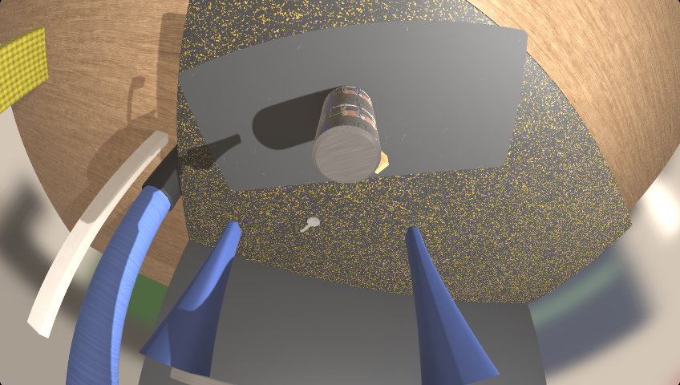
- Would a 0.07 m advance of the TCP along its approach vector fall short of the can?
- Yep
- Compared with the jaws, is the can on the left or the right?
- Right
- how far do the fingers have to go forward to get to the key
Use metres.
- 0.212 m
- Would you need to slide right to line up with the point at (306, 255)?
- Nope
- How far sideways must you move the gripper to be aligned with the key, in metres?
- 0.049 m left
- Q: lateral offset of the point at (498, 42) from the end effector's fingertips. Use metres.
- 0.215 m right
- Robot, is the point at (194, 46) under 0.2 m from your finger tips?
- Nope
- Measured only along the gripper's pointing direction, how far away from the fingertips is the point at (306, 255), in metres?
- 0.213 m
